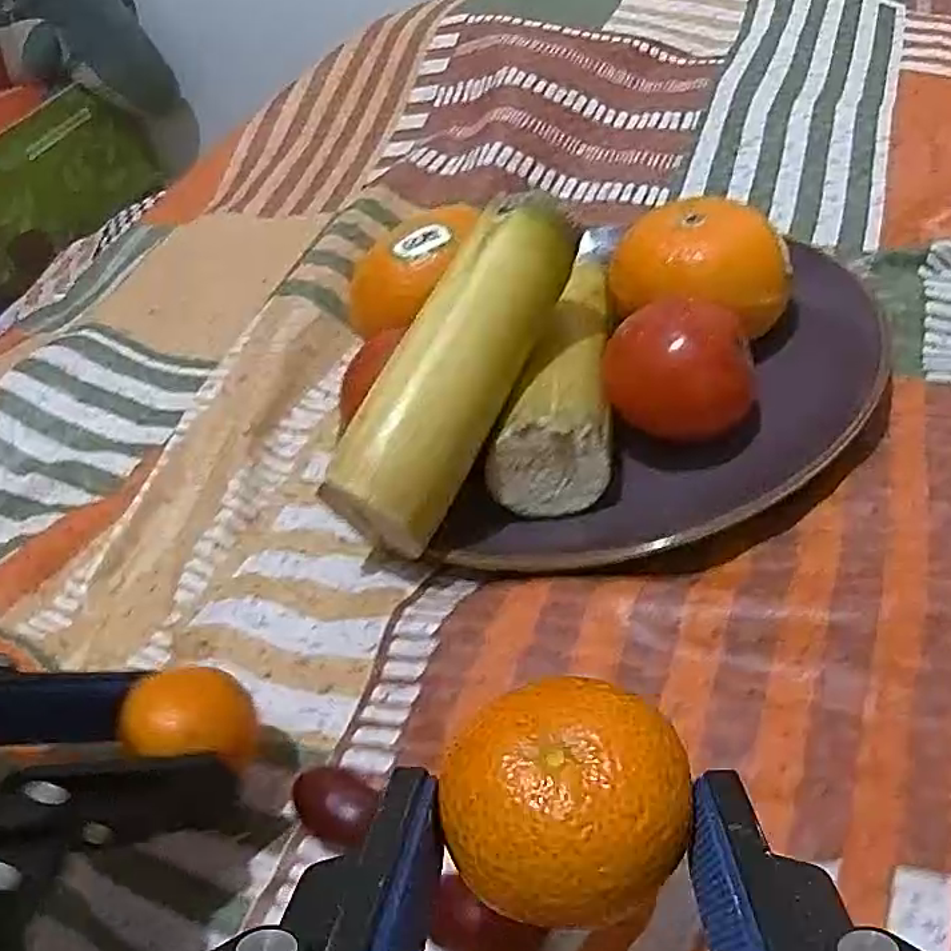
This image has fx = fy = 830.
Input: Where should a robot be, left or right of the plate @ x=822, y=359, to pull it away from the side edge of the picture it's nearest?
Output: left
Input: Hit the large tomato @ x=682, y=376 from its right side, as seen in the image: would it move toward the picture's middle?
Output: yes
